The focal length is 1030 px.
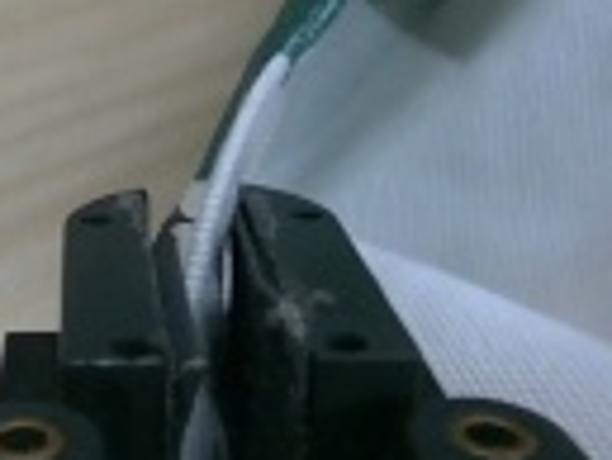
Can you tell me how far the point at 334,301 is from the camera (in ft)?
0.285

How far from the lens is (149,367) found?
0.078 meters

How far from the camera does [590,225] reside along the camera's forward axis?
0.156 metres

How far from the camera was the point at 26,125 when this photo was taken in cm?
16.5

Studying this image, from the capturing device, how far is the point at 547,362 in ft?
0.335

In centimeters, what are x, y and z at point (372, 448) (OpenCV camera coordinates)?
(0.5, 1.6, 7.9)

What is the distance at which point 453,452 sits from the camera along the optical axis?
0.235 feet

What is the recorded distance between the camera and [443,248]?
0.509 ft

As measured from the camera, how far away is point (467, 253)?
15.4 cm

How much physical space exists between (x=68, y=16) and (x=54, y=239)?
52mm

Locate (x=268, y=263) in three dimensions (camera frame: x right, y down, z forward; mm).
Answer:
(-4, 3, 93)

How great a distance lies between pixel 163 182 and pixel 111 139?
12 millimetres

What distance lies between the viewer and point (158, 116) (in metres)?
0.183

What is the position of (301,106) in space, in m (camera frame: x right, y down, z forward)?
(-0.001, -0.019, 0.163)
